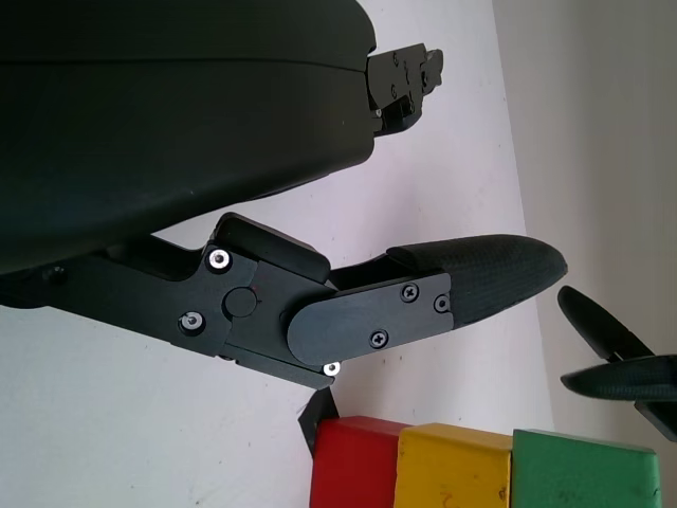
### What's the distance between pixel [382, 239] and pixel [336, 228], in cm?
4.6

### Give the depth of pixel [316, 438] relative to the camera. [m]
0.200

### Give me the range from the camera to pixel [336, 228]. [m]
0.223

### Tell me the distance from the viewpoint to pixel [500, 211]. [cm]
44.0

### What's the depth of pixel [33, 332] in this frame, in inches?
4.5

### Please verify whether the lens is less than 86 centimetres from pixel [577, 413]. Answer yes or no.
Yes

